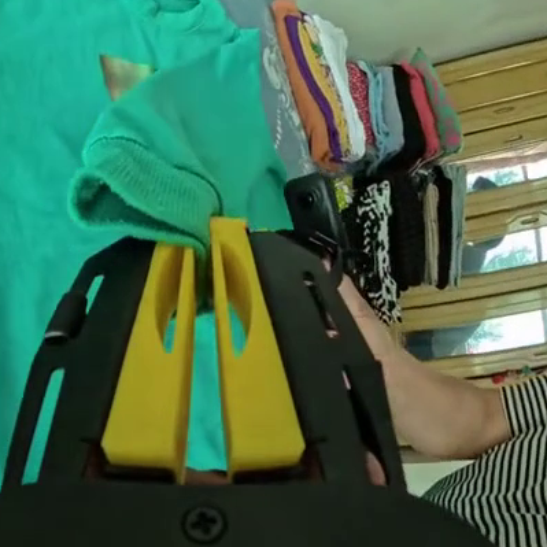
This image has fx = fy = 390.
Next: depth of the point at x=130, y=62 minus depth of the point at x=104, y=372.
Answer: by 0.311 metres
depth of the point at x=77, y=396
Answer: Its depth is about 0.067 metres.
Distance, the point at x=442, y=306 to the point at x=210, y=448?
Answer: 1.945 metres or so.
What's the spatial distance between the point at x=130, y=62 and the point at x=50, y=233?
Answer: About 0.248 metres, straight-line.
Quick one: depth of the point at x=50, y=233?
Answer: Roughly 0.263 metres from the viewpoint.
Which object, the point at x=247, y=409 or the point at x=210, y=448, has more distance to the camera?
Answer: The point at x=210, y=448 is more distant.
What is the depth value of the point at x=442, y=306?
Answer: Its depth is about 2.065 metres.
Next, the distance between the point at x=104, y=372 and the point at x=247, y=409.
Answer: Approximately 0.030 metres.
